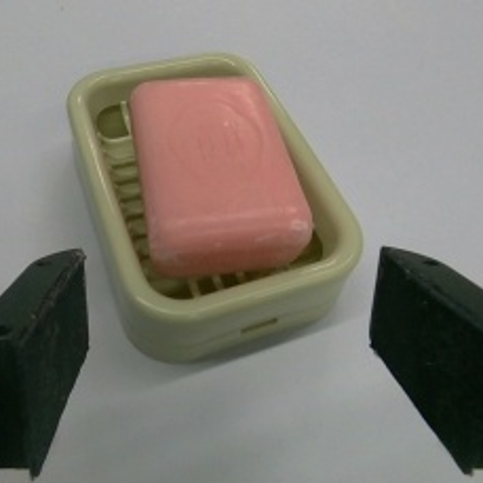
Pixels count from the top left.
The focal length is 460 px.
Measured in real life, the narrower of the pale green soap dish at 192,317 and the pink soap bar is the pink soap bar.
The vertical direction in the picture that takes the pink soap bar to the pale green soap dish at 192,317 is down.
